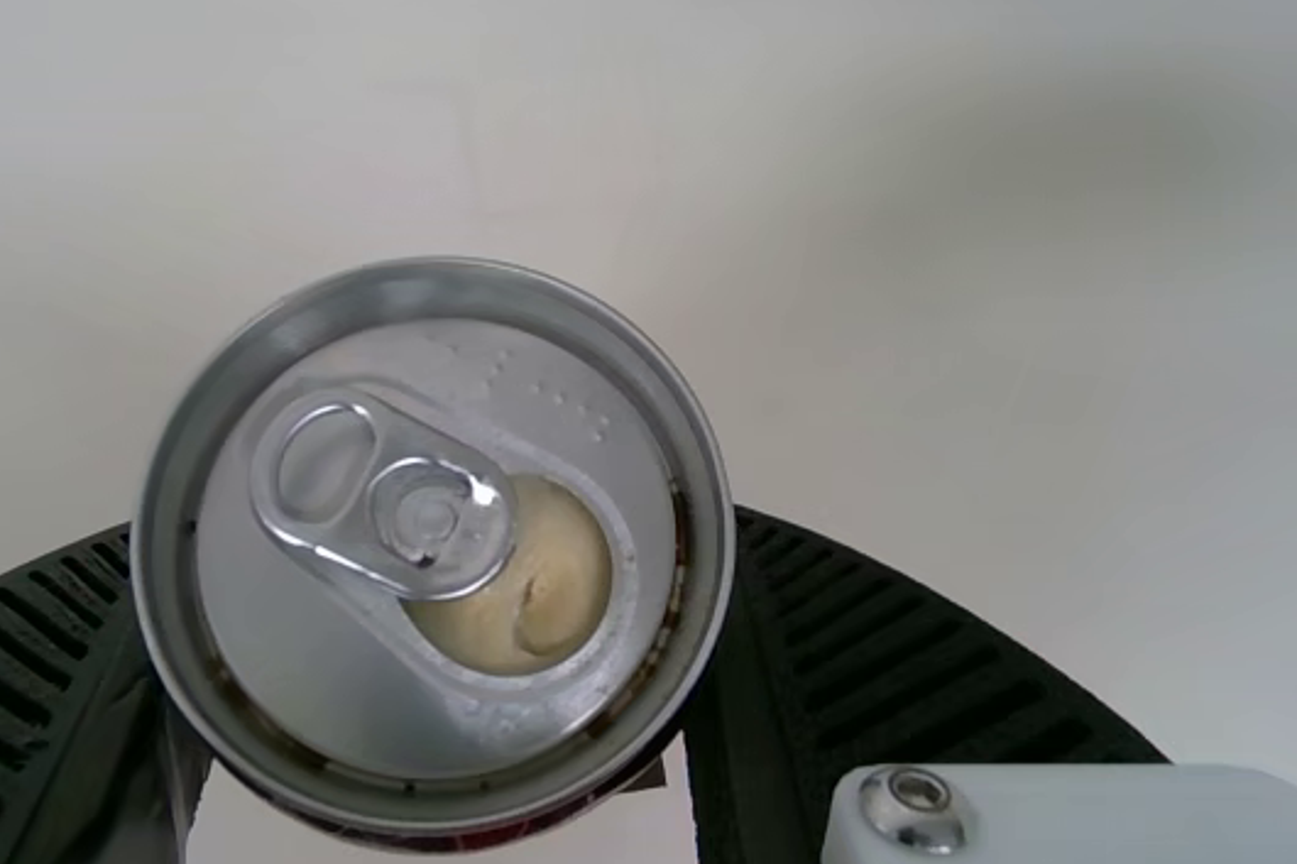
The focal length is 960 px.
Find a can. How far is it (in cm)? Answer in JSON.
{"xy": [368, 466], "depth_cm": 10.1}
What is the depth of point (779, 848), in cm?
7.4
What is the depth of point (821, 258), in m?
0.325
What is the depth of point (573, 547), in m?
0.103
